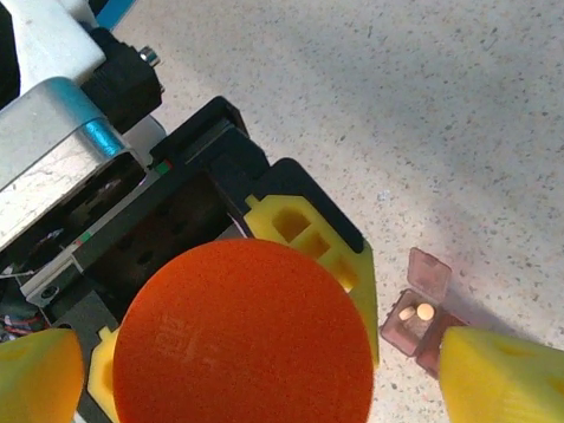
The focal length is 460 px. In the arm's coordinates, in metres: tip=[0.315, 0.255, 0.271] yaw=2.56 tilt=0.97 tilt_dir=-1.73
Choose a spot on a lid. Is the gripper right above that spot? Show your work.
Lid: at (244, 357)
Going straight down, the gripper lands at: (259, 351)
Error right in the image ≈ 0.003 m
Error up in the image ≈ -0.001 m
Image right, in the arm's axes = (cos(yaw), sin(yaw)) = (cos(2.56), sin(2.56)) = (-0.836, 0.549)
Image up, in the arm's axes = (-sin(yaw), cos(yaw)) = (-0.549, -0.836)
Move = error right × image right + error up × image up = 0.003 × (-0.836, 0.549) + (-0.001) × (-0.549, -0.836) = (-0.002, 0.002) m
Target = tip + move = (0.315, 0.255) + (-0.002, 0.002) = (0.313, 0.257) m
Length of the move = √((-0.002)² + 0.002²) = 0.003 m
Lined up (within 0.02 m)? 0.003 < 0.02, so yes
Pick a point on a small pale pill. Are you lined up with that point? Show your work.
Small pale pill: at (425, 311)
Going straight down, the gripper lands at: (259, 351)
Error right in the image ≈ -0.016 m (as if seen from straight overhead; perspective puts the point's pixel right of the landing spot)
Error up in the image ≈ 0.031 m
Image right, in the arm's axes = (cos(yaw), sin(yaw)) = (cos(2.56), sin(2.56)) = (-0.836, 0.549)
Image up, in the arm's axes = (-sin(yaw), cos(yaw)) = (-0.549, -0.836)
Move = error right × image right + error up × image up = -0.016 × (-0.836, 0.549) + 0.031 × (-0.549, -0.836) = (-0.004, -0.035) m
Target = tip + move = (0.315, 0.255) + (-0.004, -0.035) = (0.311, 0.220) m
Length of the move = √((-0.004)² + (-0.035)²) = 0.035 m
Lined up (within 0.02 m)? 0.035 ≥ 0.02, so no
